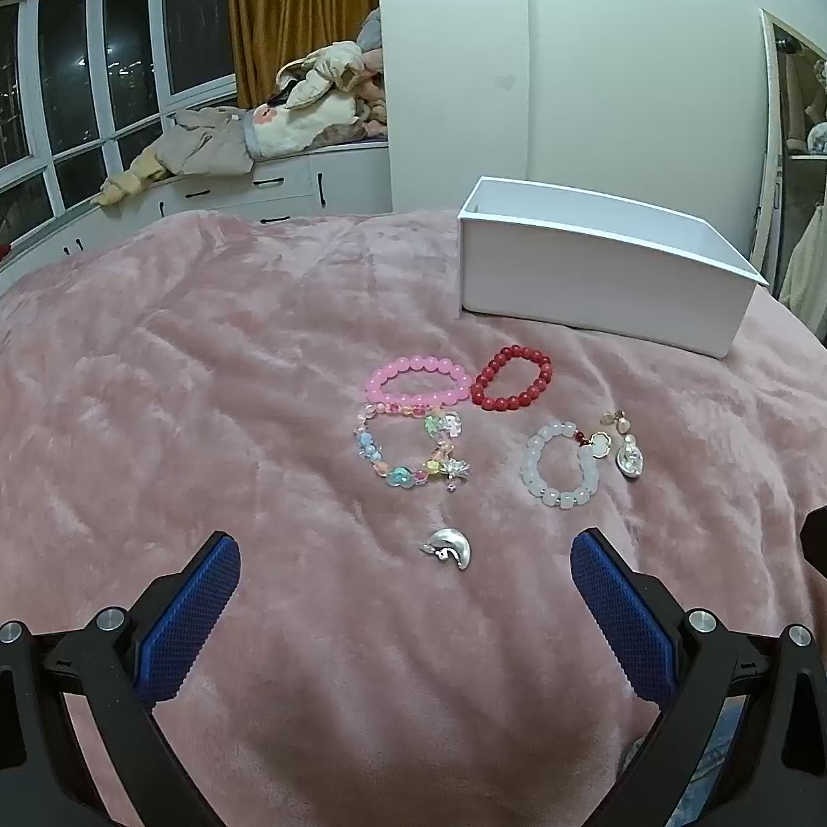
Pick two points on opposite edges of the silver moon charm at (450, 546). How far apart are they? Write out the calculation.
Physical span ≈ 2.5 cm
Opposite edges: (430, 536), (471, 556)
Span in the image = √((471 − 430)² + (556 − 536)²) = 46 px
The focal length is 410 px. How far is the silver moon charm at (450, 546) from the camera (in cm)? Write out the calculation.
Depth = focal length × physical span ÷ span in the image = 410 × 2.5 ÷ 46 = 22.3 cm
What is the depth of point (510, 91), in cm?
78.2
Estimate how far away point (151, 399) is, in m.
0.298
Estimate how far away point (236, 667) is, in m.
0.165
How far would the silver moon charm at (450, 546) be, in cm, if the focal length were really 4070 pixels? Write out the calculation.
Depth = focal length × physical span ÷ span in the image = 4070 × 2.5 ÷ 46 = 221.2 cm
